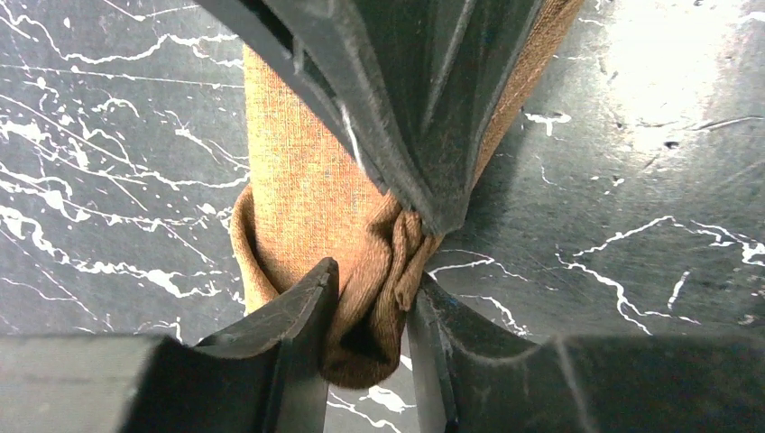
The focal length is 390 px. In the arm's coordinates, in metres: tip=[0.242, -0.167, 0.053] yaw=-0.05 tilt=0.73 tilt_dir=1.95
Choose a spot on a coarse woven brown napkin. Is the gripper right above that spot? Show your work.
Coarse woven brown napkin: at (314, 214)
Where the gripper would land: (400, 239)
Gap right in the picture ≈ -0.036 m
Gap up in the picture ≈ 0.012 m
Picture right, in the arm's axes = (cos(yaw), sin(yaw)) = (cos(-0.05), sin(-0.05)) = (0.999, -0.050)
Picture up, in the arm's axes = (-sin(yaw), cos(yaw)) = (0.050, 0.999)
Move = gap right · picture right + gap up · picture up = -0.036 · (0.999, -0.050) + 0.012 · (0.050, 0.999) = (-0.035, 0.014) m
Goal = tip + move = (0.242, -0.167) + (-0.035, 0.014) = (0.207, -0.153) m
Length of the move = √((-0.035)² + 0.014²) = 0.038 m
Lined up (within 0.02 m)? 0.038 ≥ 0.02, so no
